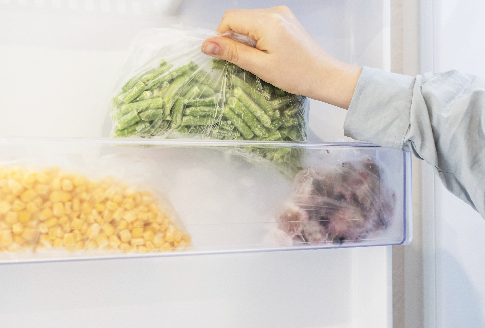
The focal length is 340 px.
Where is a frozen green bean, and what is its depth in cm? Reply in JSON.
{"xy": [141, 105], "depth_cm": 31.7}
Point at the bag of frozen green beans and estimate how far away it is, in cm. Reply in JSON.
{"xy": [199, 94], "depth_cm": 32.9}
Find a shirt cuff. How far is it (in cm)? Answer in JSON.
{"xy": [380, 108], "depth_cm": 32.2}
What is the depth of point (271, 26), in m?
0.325
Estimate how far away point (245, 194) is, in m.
0.345
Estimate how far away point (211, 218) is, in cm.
33.4
